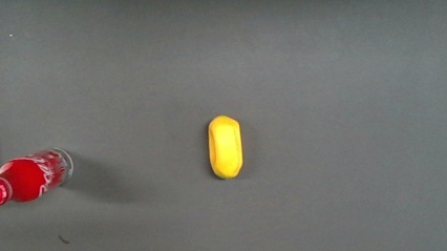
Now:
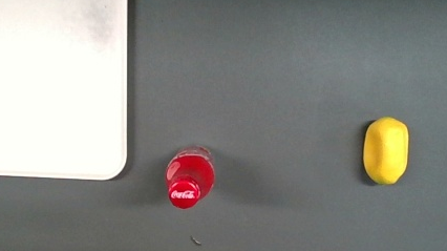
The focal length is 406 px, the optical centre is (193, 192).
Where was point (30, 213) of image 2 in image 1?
out of view
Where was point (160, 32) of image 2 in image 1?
[9, 45]
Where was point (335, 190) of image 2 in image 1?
[188, 185]
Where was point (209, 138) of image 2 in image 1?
[65, 142]
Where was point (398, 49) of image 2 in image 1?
[231, 52]
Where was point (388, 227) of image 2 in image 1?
[242, 218]
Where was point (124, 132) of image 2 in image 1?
out of view
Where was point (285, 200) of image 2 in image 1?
[143, 196]
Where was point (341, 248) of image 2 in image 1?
[200, 239]
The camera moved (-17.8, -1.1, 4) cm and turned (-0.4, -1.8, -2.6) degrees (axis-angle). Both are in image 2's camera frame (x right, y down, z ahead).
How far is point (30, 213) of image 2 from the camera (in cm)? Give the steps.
Same point in image 1: out of view, so can't triangulate
Estimated depth: about 55.9 cm
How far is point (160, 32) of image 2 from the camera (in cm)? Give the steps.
Same point in image 1: (9, 45)
Lens distortion: small
Without the rotation = (9, 45) rotated by (0.4, 1.8, 2.6) degrees = (31, 36)
Shift in x = 31 - 160 = -129 px
Pixels from centre = 31 - 193 = -162 px
Depth = (focal length * move right - pixels from centre * move ahead) / shift = (406 * (-17.8) - (-162) * 4) / (-129) = (-7226.8 - (-648)) / (-129) = -6578.8 / (-129) = 51.0 cm
